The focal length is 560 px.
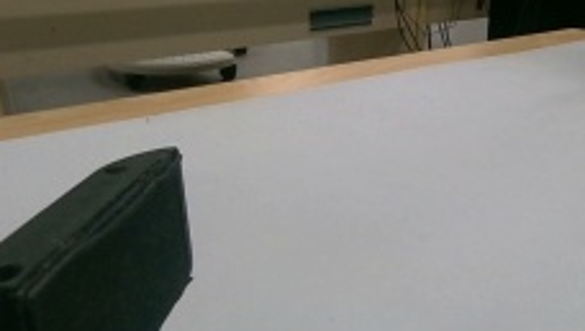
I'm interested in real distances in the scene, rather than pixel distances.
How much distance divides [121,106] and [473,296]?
1.156 feet

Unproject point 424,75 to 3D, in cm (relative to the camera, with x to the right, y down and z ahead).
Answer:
(12.2, -8.3, 49.6)

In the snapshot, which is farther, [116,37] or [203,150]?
[116,37]

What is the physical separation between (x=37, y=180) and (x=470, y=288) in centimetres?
25.1

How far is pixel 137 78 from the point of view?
6.949ft

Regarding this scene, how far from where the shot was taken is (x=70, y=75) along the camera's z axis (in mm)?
2231

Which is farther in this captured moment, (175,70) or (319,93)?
(175,70)

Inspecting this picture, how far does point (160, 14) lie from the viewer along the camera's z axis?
4.682 ft

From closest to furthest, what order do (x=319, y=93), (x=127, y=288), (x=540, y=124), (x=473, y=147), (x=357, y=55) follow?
(x=127, y=288), (x=473, y=147), (x=540, y=124), (x=319, y=93), (x=357, y=55)

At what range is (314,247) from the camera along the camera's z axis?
0.28 metres

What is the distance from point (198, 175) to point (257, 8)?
124.4 cm

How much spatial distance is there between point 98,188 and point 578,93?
0.47 m

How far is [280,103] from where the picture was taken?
17.47 inches

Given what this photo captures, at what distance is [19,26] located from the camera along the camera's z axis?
1.33 m

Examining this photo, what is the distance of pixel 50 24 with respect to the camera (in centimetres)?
134.7

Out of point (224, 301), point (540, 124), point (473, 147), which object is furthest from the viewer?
point (540, 124)

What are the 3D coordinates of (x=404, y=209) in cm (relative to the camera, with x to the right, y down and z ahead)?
(6.3, 2.4, 30.7)

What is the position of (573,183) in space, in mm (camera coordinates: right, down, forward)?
(174, 12, 322)

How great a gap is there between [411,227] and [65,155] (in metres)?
0.22

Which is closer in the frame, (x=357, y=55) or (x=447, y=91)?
(x=447, y=91)

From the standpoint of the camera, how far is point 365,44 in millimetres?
1988

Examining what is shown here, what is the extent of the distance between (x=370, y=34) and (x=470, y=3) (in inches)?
14.50

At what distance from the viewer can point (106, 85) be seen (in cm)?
212.6
